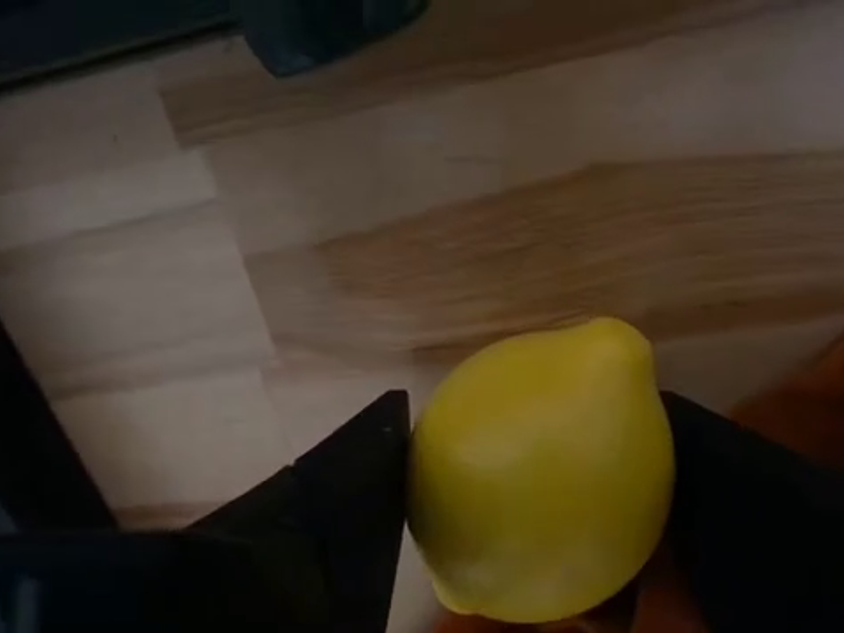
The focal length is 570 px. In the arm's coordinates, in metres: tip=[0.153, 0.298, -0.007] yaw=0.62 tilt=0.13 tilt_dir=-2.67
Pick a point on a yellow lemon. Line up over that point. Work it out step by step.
Yellow lemon: pixel (542, 469)
Going straight down, the gripper lands at: (533, 423)
Offset right in the image ≈ 0.002 m
Offset up in the image ≈ 0.006 m (as if seen from straight overhead; perspective puts the point's pixel below the landing spot)
Image right, in the arm's axes = (cos(yaw), sin(yaw)) = (cos(0.62), sin(0.62)) = (0.814, 0.581)
Image up, in the arm's axes = (-sin(yaw), cos(yaw)) = (-0.581, 0.814)
Move = offset right · image right + offset up · image up = 0.002 · (0.814, 0.581) + 0.006 · (-0.581, 0.814) = (-0.002, 0.006) m
Goal = tip + move = (0.153, 0.298) + (-0.002, 0.006) = (0.151, 0.304) m
Distance to move = √((-0.002)² + 0.006²) = 0.006 m
Already lined up (within 0.02 m)? 0.006 < 0.02, so yes
